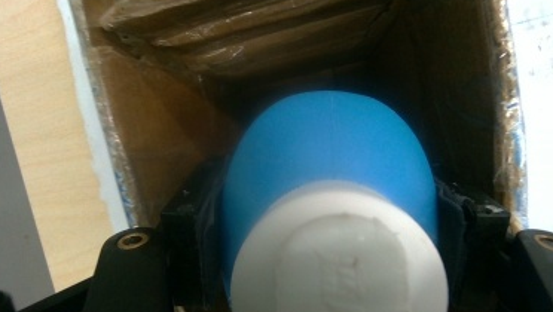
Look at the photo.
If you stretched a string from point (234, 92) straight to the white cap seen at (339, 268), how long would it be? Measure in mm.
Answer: I'd say 164 millimetres.
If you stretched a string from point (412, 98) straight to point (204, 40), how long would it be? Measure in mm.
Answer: I'd say 89 millimetres.
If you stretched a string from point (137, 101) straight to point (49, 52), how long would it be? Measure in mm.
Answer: I'd say 252 millimetres.
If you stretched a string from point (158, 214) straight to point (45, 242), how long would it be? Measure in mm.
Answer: I'd say 290 millimetres.
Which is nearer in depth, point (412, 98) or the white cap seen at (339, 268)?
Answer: That's the white cap seen at (339, 268).
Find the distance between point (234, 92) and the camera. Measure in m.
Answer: About 0.204 metres from the camera.
